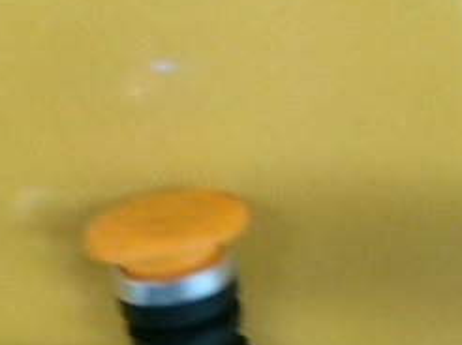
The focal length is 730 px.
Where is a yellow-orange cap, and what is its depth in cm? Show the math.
Pixel: (169, 233)
Endpoints: (85, 234), (237, 234)
Apparent span = 237 - 85 = 152 px
True span ≈ 3.7 cm
Distance = focal length · true span / apparent span = 730 · 3.7 / 152 = 17.8 cm
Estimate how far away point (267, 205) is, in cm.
19.1
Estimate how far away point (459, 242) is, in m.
0.195
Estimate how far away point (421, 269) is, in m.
0.196
